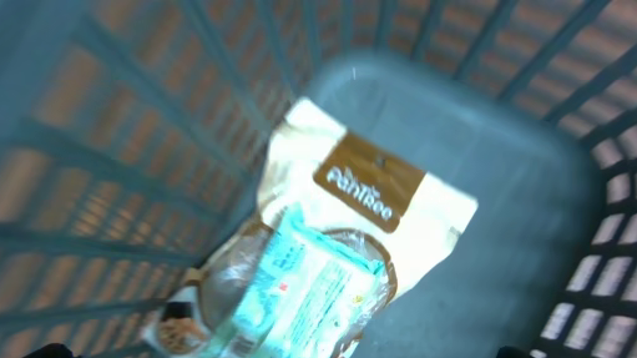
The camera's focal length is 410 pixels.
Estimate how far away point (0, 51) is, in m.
0.10
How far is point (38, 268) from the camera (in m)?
0.16
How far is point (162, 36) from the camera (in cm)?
15.4
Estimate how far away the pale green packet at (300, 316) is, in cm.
26.3
